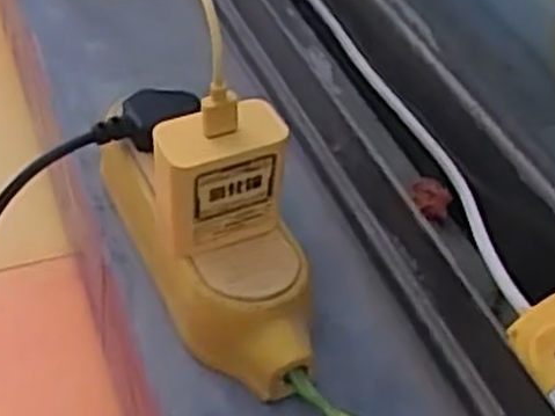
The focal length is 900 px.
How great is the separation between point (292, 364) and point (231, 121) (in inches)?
3.88

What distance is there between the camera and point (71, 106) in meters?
0.49

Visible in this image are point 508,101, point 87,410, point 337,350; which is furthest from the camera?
point 508,101

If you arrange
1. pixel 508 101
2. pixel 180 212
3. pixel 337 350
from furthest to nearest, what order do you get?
pixel 508 101 > pixel 337 350 > pixel 180 212

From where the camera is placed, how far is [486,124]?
1.242 ft

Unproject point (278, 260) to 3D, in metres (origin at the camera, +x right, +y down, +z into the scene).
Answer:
(0.000, 0.021, 0.372)

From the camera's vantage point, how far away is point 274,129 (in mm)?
352

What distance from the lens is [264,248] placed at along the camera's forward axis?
1.241 ft

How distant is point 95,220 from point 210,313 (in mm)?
115

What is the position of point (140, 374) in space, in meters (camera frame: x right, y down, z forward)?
(-0.059, 0.072, 0.388)

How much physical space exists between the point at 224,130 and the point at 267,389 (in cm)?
10.5

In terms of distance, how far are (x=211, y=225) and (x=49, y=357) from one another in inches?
7.04

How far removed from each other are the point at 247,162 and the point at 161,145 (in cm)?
3.4

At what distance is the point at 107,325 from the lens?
16.75 inches

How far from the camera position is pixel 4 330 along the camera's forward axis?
0.50 m

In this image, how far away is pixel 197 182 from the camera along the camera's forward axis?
346mm

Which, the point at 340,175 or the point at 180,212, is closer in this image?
the point at 180,212

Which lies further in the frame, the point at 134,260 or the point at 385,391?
the point at 134,260

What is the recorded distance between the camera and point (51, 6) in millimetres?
567

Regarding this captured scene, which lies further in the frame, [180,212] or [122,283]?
[122,283]

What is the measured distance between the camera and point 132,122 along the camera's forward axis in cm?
41.0

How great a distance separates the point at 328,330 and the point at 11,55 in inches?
14.44

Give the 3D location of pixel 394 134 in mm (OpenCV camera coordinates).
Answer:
(57, -36, 439)
